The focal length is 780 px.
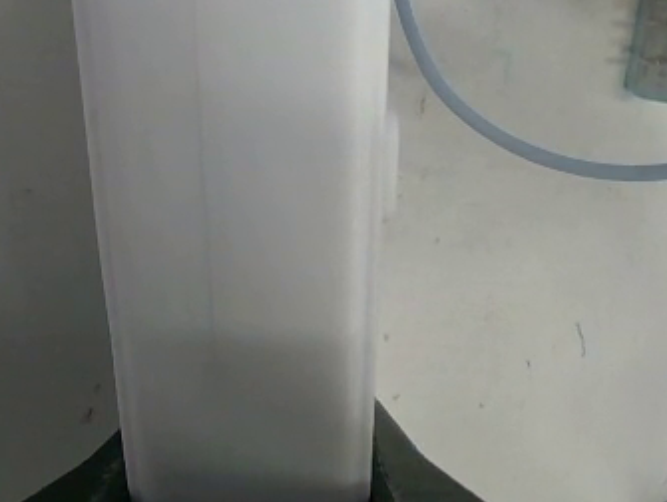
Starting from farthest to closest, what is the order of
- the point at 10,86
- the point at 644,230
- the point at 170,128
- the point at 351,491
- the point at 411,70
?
the point at 644,230 > the point at 411,70 > the point at 10,86 > the point at 351,491 > the point at 170,128

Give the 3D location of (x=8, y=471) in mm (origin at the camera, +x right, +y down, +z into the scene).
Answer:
(-61, 41, 141)

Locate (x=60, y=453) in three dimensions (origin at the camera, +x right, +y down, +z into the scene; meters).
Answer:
(-0.053, 0.039, 0.149)

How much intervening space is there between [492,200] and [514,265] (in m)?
0.034

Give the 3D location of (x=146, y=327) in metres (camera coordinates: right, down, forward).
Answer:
(-0.020, 0.008, 0.083)

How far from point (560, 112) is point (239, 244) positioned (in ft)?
0.674

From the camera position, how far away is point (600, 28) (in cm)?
26.5

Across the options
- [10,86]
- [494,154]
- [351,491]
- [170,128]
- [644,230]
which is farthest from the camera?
[644,230]

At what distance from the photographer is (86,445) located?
0.501ft

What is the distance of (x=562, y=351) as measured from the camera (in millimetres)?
322

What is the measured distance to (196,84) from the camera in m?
0.074

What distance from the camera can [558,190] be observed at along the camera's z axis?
0.910 feet

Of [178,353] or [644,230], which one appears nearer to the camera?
[178,353]

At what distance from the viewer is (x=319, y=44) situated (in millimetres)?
74

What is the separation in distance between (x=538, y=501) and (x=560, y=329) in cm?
9.0

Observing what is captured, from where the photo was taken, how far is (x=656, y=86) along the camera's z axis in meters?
0.283

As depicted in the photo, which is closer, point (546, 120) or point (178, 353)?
point (178, 353)

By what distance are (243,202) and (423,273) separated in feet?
0.506

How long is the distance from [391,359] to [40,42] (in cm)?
13.9

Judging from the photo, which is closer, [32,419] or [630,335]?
[32,419]

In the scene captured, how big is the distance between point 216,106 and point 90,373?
9.0 cm

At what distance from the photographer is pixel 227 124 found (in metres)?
0.076

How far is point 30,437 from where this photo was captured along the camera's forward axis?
0.142m
